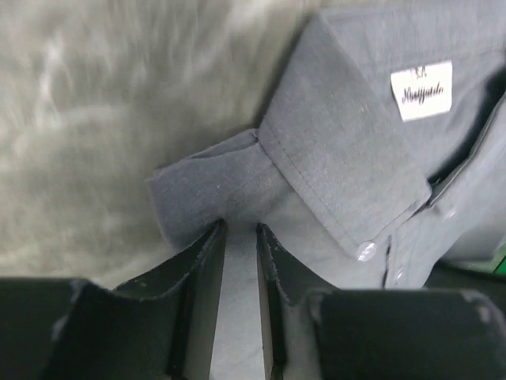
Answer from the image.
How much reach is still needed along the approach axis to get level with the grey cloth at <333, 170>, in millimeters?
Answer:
19 mm
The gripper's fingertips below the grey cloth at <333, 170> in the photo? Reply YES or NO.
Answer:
YES
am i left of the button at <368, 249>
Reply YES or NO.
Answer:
YES
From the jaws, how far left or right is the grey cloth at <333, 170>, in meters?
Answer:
Right 0.044 m
